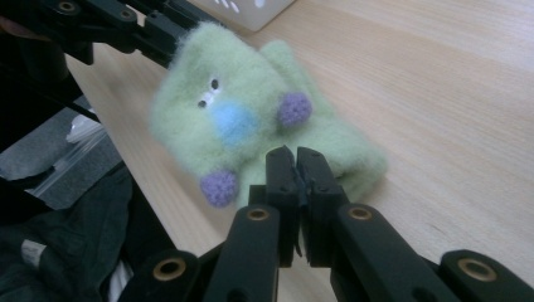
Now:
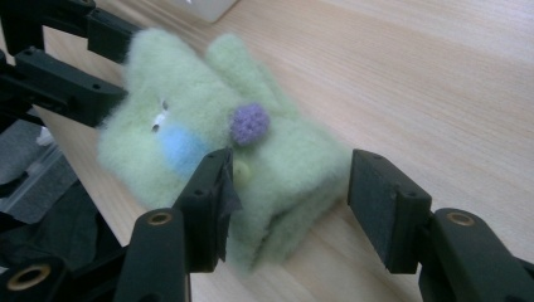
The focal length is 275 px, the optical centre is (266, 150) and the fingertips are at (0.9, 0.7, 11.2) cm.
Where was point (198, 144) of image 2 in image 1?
[247, 117]
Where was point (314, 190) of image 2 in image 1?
[344, 171]
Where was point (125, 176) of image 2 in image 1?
[173, 145]
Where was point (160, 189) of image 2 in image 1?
[205, 155]
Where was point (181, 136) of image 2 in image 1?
[233, 110]
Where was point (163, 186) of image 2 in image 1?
[208, 153]
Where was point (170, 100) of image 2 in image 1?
[227, 78]
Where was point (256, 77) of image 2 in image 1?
[298, 79]
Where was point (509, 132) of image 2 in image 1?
out of view
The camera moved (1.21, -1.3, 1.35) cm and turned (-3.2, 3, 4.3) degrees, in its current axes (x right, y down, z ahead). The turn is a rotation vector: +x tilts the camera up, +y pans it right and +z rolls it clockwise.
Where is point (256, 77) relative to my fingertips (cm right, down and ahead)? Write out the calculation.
In image 1: (298, 79)
Lens distortion: small
With the camera's turn undone = (298, 79) rotated by (3.2, -3, -4.3) degrees = (278, 61)
Disparity in x = 278 - 256 = 22 px
Pixels from centre = 278 - 266 = 12 px
Depth = (focal length × move right - pixels from centre × move ahead) / disparity = (275 × 1.21 - 12 × 1.35) / 22 = (332.75 - 16.2) / 22 = 316.55 / 22 = 14.4 cm
Right of the camera = (x - centre x) × depth / focal length = (256 - 266) × 14.4 / 275 = -0.5 cm
Down from the camera = (y - centre y) × depth / focal length = (77 - 150) × 14.4 / 275 = -3.8 cm
Offset = (right, down, depth) - fingertips = (-0.5, -3.8, 14.4) - (0.9, 0.7, 11.2) = (-1.4, -4.5, 3.2) cm
Between the fingers? no
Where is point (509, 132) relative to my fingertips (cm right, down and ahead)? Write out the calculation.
In image 1: out of view, so can't triangulate
Depth by eye ≈ 11.4 cm
Right of the camera = (x - centre x) × depth / focal length = (509 - 266) × 11.4 / 275 = 10.1 cm
Down from the camera = (y - centre y) × depth / focal length = (132 - 150) × 11.4 / 275 = -0.7 cm
Offset = (right, down, depth) - fingertips = (10.1, -0.7, 11.4) - (0.9, 0.7, 11.2) = (9.2, -1.4, 0.2) cm
Between the fingers? no
